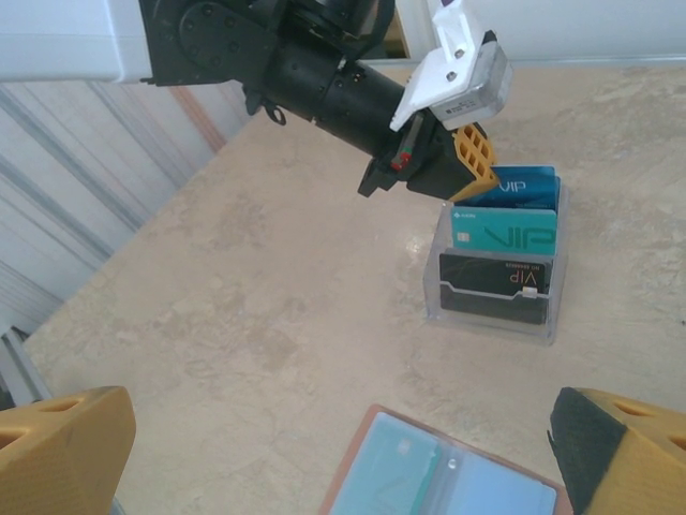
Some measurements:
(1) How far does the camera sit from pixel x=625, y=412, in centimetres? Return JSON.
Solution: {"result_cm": 7.9}
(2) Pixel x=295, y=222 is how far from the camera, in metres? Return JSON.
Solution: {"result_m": 0.563}
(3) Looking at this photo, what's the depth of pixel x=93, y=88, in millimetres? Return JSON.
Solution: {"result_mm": 666}
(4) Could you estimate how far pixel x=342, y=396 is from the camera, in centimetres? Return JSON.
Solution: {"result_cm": 37.9}
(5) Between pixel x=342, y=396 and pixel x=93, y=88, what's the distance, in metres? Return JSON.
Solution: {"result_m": 0.626}
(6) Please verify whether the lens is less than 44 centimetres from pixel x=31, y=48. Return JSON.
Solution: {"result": true}
